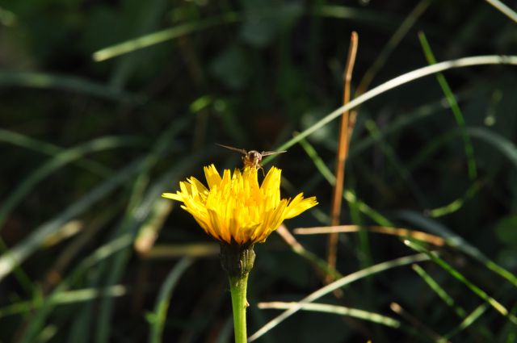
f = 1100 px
> The flower head — real length, in metres? No need to be exact.
0.03
> Which object has the greater depth, the blade of grass in sunlight seen at (337,286) or the small fly?
blade of grass in sunlight
> From the camera, how far is the flower head, in metres? No need to be exact.
0.19
> Could you tell me how far apart the blade of grass in sunlight seen at (337,286) and the small fly seen at (252,156) really are, in metres? No need to be exact.
0.05
